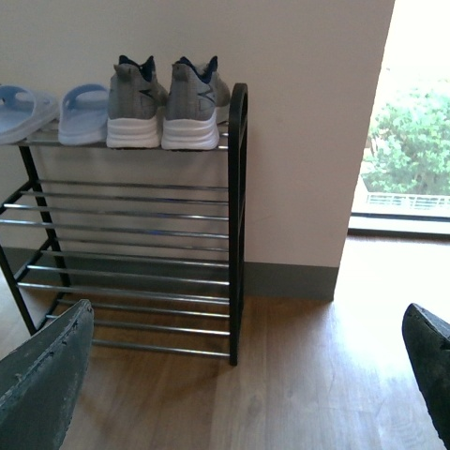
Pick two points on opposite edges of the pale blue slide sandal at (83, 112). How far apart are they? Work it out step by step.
Actual span ≈ 9.8 cm
Edge pixels: (81, 143), (85, 84)
Apparent span = √((85 - 81)² + (143 - 84)²) = 59 px
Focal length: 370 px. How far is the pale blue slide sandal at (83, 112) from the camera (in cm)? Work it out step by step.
Depth = focal length × actual span / apparent span = 370 × 9.8 / 59 = 61.5 cm
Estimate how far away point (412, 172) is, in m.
1.21
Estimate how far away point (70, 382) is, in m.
0.09
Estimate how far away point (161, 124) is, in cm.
58.4
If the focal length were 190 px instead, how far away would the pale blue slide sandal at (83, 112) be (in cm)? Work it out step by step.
Depth = focal length × actual span / apparent span = 190 × 9.8 / 59 = 31.6 cm
